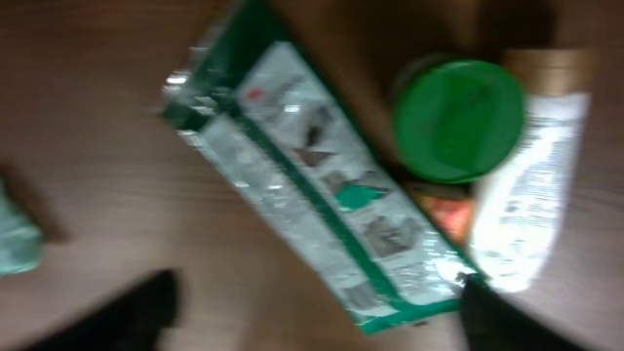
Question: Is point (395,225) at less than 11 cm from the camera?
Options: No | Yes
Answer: No

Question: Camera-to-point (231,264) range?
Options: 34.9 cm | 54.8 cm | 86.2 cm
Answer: 34.9 cm

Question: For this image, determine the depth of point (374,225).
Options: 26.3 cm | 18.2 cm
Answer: 26.3 cm

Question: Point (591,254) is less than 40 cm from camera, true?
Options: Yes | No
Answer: Yes

